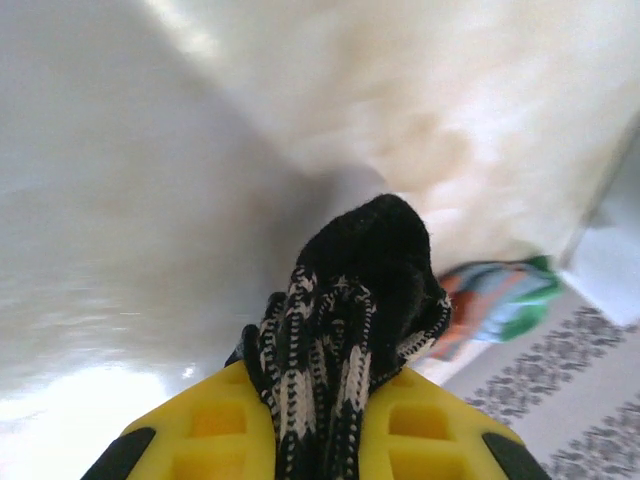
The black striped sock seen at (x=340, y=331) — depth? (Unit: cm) 7.9 cm
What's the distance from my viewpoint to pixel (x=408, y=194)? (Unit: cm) 12.1 cm
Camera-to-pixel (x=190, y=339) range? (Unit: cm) 11.2 cm
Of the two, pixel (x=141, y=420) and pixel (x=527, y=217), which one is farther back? Pixel (x=527, y=217)
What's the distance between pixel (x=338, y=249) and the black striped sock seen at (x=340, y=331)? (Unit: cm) 1.6 cm
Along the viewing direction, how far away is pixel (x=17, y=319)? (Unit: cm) 7.3 cm
